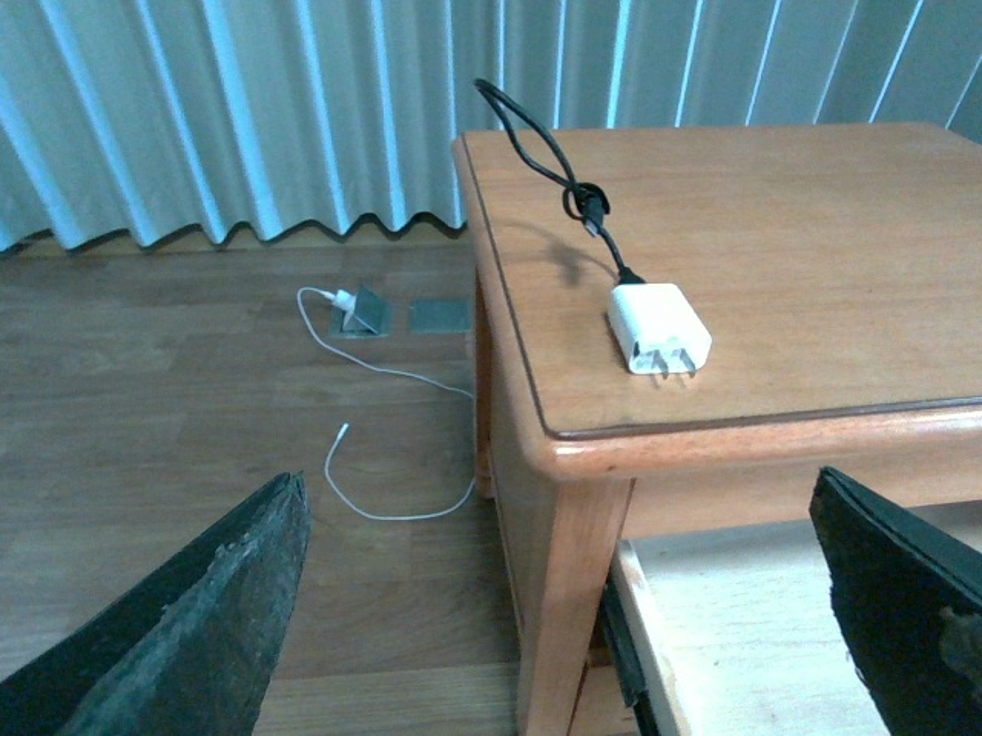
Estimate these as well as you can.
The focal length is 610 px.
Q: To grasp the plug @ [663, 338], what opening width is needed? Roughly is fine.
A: approximately 46 mm
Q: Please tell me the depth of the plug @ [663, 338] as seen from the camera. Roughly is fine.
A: approximately 291 mm
